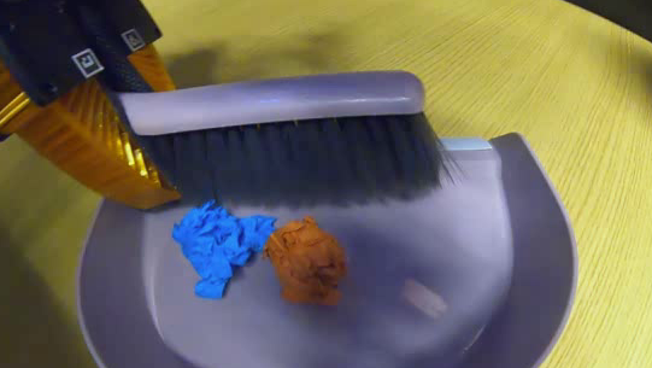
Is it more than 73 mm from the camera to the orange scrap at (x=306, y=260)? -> Yep
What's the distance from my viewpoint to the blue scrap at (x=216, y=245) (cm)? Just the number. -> 16.8
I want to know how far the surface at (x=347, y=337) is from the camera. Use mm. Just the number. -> 146
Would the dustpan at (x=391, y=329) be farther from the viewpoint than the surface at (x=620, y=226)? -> Nope
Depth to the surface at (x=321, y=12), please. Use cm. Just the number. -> 35.2
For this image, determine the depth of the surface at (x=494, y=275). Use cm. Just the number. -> 15.2
